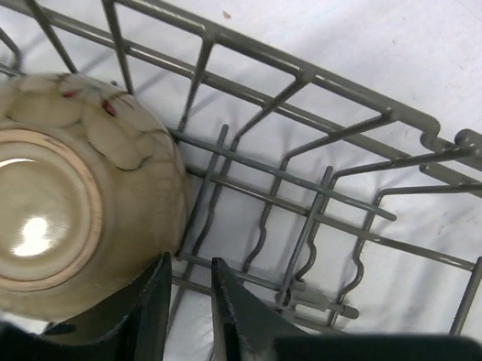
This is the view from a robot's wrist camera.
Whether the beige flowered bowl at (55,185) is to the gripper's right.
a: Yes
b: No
b: No
